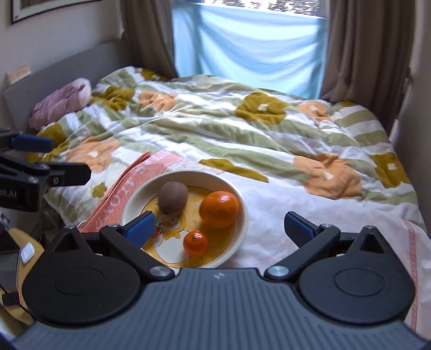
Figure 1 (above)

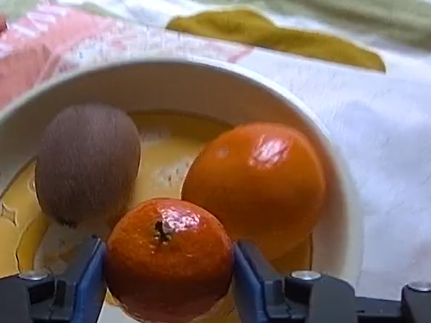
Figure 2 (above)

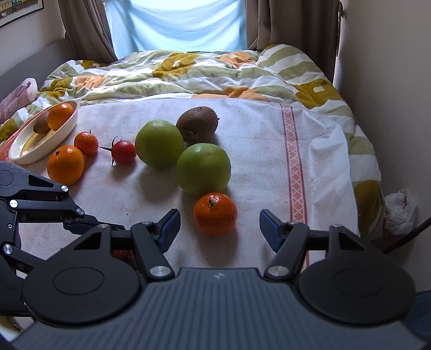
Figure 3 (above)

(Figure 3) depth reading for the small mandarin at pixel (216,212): 156mm
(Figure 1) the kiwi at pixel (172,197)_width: 48mm
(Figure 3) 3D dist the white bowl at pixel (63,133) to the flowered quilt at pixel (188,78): 640mm
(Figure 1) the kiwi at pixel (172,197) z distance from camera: 314mm
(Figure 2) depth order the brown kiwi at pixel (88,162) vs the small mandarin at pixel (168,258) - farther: The brown kiwi
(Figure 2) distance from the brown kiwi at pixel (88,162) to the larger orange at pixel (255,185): 79mm
